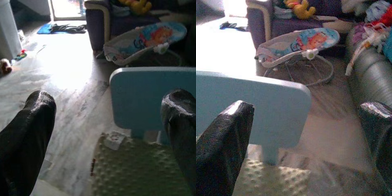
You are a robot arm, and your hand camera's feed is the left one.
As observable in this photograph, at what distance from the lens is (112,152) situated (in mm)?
470

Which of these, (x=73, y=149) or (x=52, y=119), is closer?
(x=52, y=119)

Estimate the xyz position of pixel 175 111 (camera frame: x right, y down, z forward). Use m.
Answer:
(0.039, 0.006, 0.083)

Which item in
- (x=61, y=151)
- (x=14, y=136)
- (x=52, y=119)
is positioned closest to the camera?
(x=14, y=136)

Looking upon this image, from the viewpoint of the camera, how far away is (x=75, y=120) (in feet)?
3.555

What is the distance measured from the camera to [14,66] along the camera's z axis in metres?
1.547

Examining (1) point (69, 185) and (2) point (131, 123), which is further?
(1) point (69, 185)

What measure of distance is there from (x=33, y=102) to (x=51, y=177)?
0.880m

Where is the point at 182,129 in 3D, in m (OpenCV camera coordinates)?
(0.039, 0.014, 0.076)

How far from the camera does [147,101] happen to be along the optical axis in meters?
0.441

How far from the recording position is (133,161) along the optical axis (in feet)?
1.486

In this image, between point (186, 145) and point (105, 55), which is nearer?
point (186, 145)

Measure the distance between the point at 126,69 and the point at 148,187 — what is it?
297 mm

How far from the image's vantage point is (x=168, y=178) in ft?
1.398

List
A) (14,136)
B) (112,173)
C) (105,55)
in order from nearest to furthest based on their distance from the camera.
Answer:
1. (14,136)
2. (112,173)
3. (105,55)

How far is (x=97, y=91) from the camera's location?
50.15 inches

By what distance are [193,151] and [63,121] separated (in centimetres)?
105.2

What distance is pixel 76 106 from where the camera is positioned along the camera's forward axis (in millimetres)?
1172

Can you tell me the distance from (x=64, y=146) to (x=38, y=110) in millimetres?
932

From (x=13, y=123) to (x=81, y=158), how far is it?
895 millimetres

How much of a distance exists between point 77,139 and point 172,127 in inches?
37.06

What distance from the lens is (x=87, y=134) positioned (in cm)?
100.8

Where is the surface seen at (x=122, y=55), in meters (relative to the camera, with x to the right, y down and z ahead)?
(0.193, -0.329, 1.320)
